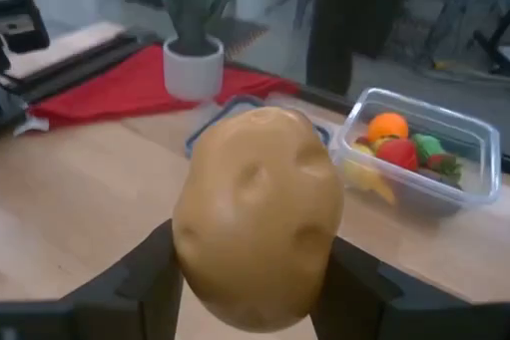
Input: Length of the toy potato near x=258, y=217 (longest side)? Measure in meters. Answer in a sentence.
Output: Measured end to end, the toy potato near x=258, y=217 is approximately 0.061 m.
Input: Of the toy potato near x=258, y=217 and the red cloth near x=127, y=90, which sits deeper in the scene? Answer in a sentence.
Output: Seen from the camera, of the toy potato near x=258, y=217 and the red cloth near x=127, y=90 the further one is the red cloth.
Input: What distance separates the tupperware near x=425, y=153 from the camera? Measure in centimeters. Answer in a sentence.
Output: The camera is separated from the tupperware near x=425, y=153 by 42.4 cm.
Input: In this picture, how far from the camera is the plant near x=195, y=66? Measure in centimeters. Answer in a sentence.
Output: The plant near x=195, y=66 lies at roughly 50.0 cm from the camera.
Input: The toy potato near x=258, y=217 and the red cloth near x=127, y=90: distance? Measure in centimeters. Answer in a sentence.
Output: The 3D distance between the toy potato near x=258, y=217 and the red cloth near x=127, y=90 comes to 52.2 cm.
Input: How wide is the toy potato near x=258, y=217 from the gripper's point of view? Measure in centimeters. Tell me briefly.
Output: The toy potato near x=258, y=217 measures 4.2 cm across.
